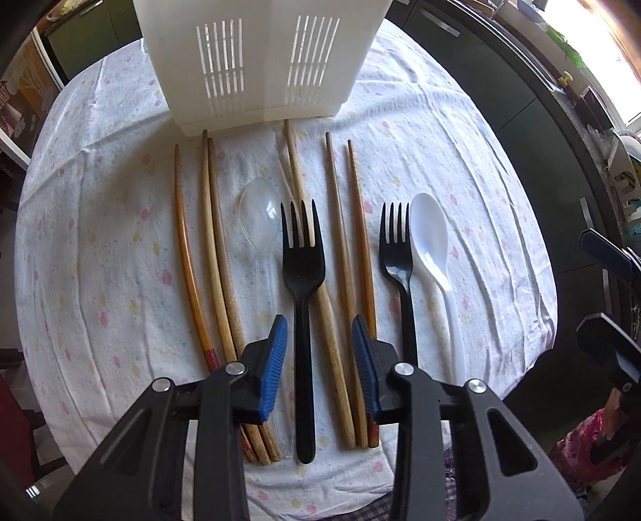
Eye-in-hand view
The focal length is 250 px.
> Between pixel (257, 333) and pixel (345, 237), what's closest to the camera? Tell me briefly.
Pixel (257, 333) is closer to the camera.
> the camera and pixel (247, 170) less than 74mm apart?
No
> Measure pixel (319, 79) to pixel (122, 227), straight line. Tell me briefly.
I get 172mm.
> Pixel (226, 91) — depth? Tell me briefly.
I'd say 125mm.
